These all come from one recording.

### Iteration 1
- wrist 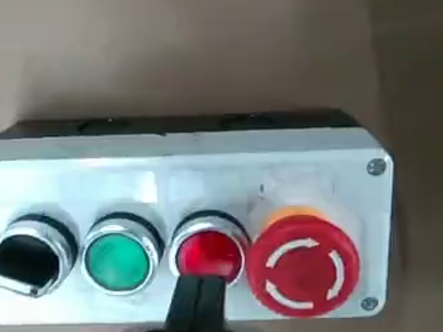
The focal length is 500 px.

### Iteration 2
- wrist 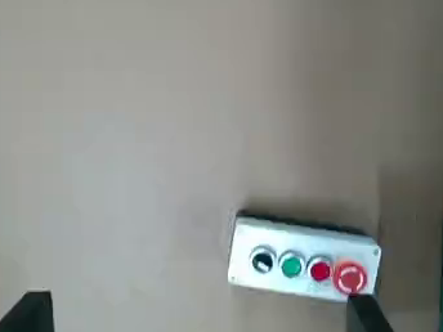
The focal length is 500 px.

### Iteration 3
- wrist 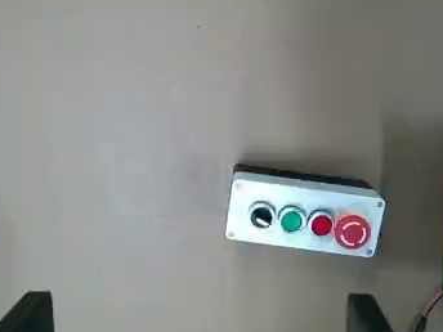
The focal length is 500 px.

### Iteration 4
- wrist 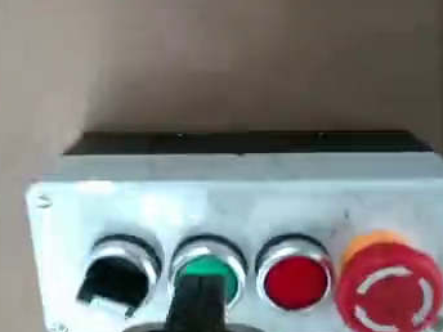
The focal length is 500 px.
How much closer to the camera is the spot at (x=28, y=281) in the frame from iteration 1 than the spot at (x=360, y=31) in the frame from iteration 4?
5.5 centimeters

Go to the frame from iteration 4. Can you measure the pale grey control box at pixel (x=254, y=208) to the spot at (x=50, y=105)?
12.1 centimeters

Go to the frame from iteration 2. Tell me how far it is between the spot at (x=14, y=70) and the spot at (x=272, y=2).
33.1 centimeters

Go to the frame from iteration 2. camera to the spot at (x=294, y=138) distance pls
62.7 centimeters

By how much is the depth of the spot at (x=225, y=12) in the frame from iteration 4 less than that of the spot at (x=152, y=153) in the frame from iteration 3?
38.4 centimeters

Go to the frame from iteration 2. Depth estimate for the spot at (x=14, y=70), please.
62.2 centimeters

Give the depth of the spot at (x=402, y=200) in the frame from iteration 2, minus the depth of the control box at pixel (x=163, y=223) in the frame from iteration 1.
44.7 centimeters

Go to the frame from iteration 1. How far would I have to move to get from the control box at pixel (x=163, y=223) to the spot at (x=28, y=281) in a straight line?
5.0 centimeters

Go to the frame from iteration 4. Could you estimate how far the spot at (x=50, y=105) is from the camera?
24.6 centimeters

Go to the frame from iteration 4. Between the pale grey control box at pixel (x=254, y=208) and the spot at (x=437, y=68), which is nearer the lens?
the pale grey control box at pixel (x=254, y=208)

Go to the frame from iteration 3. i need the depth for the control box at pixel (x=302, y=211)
55.3 centimeters

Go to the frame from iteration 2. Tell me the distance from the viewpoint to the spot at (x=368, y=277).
58.1 centimeters

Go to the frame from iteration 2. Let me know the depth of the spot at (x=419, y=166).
62.9 centimeters

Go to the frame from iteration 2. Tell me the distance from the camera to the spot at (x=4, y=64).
62.1 centimeters

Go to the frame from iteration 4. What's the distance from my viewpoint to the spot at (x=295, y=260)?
18.4 centimeters

